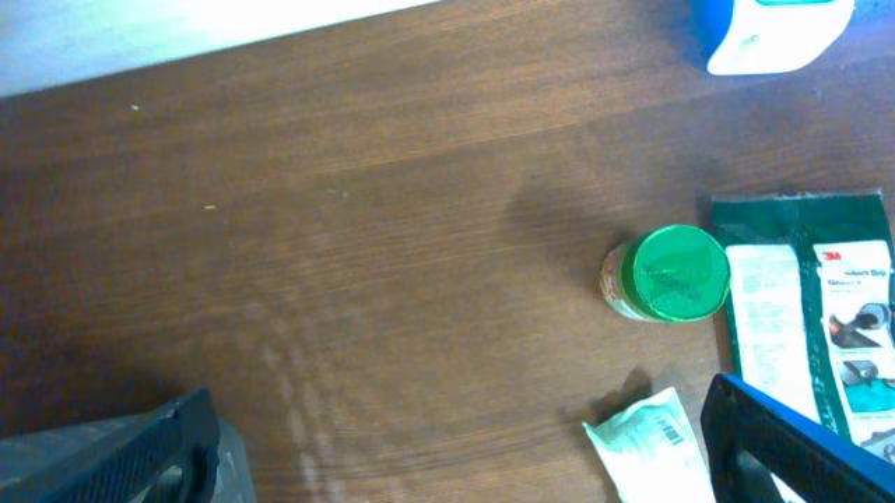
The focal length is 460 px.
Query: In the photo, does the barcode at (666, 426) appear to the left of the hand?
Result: no
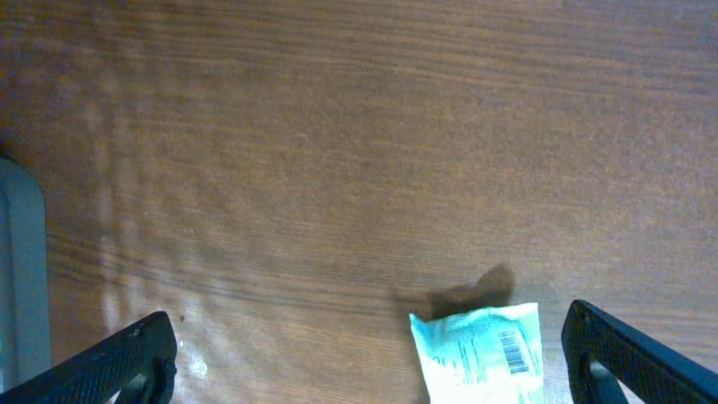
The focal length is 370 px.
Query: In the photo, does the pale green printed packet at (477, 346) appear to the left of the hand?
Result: no
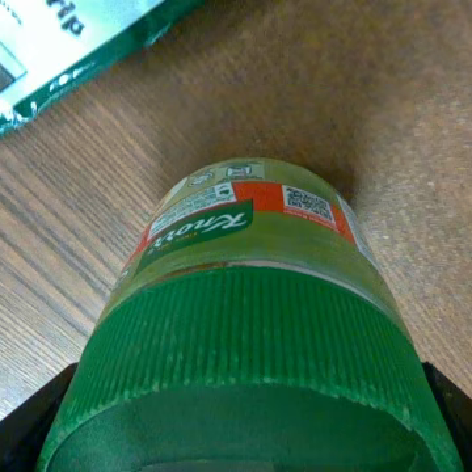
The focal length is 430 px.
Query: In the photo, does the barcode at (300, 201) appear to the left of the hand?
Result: no
